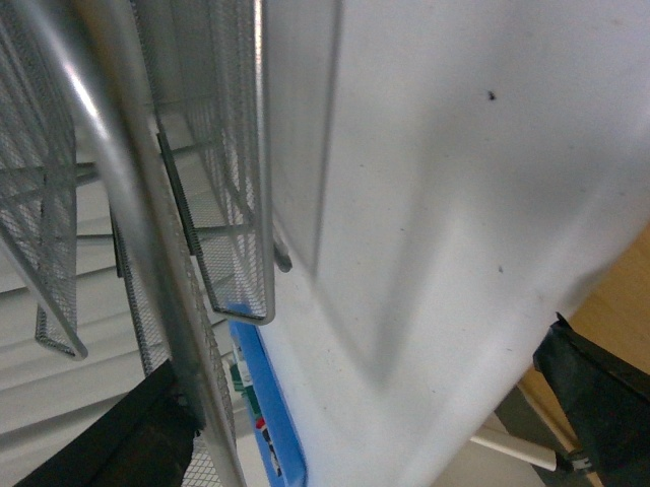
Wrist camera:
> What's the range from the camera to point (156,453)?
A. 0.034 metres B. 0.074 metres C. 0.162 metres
B
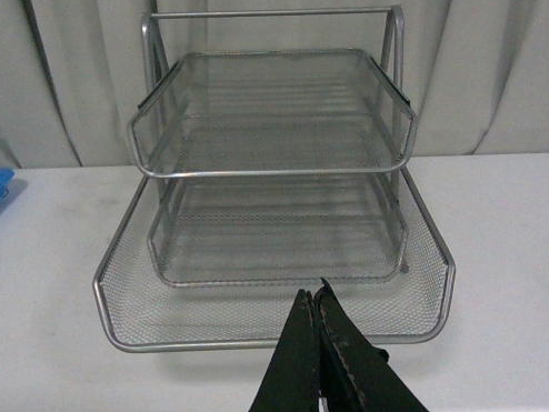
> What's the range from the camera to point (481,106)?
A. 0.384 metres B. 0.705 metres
B
